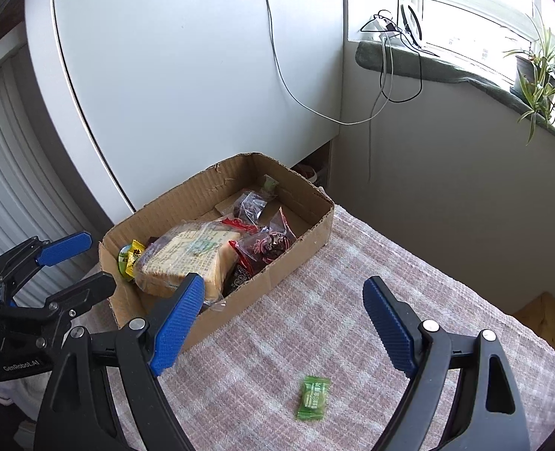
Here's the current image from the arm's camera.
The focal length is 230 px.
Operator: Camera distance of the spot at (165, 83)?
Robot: 9.9 inches
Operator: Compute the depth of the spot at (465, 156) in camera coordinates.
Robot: 16.2 inches
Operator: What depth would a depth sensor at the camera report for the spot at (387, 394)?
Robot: 6.5 inches
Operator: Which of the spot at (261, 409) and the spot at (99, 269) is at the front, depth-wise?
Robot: the spot at (261, 409)
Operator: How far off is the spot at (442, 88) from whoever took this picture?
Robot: 14.2 inches
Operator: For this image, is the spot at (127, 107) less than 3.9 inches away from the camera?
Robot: no
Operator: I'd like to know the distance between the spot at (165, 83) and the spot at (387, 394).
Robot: 18.1 inches
